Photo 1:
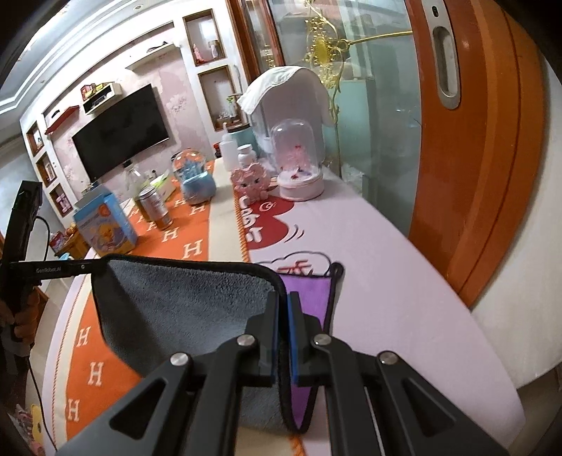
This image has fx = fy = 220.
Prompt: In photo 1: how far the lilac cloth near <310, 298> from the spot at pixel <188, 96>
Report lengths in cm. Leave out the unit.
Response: 216.2

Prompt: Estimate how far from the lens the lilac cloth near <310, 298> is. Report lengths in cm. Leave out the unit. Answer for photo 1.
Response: 27.2

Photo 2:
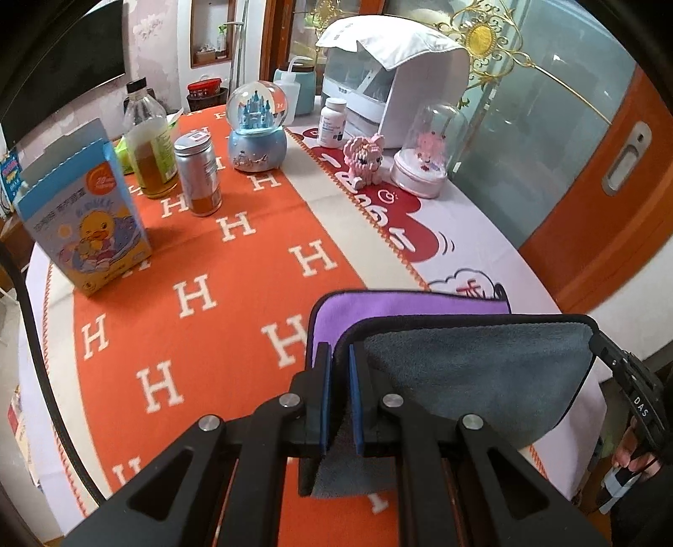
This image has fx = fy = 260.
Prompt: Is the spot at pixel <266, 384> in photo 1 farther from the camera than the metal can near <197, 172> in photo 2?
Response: No.

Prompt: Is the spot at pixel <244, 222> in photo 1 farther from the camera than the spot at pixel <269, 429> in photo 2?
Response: Yes.

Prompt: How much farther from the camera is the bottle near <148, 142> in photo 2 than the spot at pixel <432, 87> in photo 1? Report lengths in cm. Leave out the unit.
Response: 8.6

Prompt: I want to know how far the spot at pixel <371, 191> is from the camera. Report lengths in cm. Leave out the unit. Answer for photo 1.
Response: 63.0

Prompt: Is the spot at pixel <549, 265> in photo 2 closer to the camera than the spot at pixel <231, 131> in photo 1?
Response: Yes.

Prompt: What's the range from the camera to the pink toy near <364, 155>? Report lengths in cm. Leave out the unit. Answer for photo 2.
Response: 36.3

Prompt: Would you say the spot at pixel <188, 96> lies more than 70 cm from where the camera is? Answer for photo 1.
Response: Yes.

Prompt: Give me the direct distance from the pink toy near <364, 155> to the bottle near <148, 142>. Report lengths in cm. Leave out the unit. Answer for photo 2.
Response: 32.9

